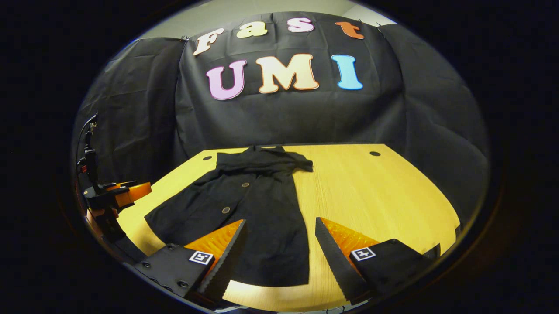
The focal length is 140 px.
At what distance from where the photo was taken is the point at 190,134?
2.912 ft

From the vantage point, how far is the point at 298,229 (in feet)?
0.823

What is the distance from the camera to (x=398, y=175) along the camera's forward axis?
34.9 centimetres

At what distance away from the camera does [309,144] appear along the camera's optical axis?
0.851m

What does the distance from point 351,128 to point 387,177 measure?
1.740ft

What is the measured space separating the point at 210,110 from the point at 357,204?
0.967m

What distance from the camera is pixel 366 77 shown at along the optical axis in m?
0.571

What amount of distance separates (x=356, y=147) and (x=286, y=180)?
454 mm

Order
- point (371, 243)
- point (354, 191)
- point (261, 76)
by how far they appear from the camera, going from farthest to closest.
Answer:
point (261, 76) → point (354, 191) → point (371, 243)

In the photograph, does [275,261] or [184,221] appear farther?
[184,221]

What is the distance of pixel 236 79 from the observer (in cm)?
69.1

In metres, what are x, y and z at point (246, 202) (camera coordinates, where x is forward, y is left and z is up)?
(0.335, 0.073, -0.086)

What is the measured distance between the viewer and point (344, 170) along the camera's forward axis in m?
0.435

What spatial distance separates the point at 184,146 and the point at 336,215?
111.8cm

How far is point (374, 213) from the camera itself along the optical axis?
0.251 meters

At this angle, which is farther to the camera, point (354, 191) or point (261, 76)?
point (261, 76)

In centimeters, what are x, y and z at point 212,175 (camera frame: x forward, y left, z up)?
(45.9, 21.6, -2.0)
